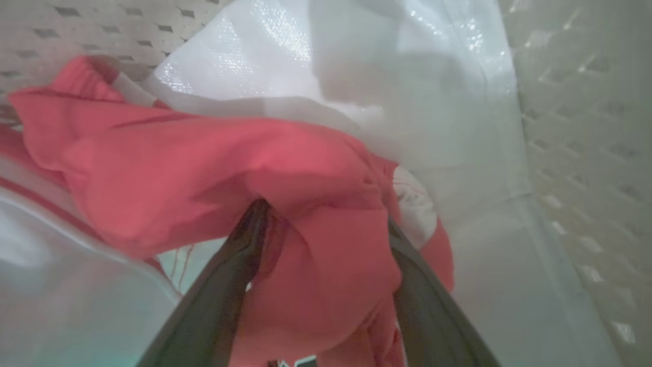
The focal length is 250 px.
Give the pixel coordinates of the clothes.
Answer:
(204, 163)

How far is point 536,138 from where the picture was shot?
168mm

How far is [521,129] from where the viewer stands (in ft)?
0.562
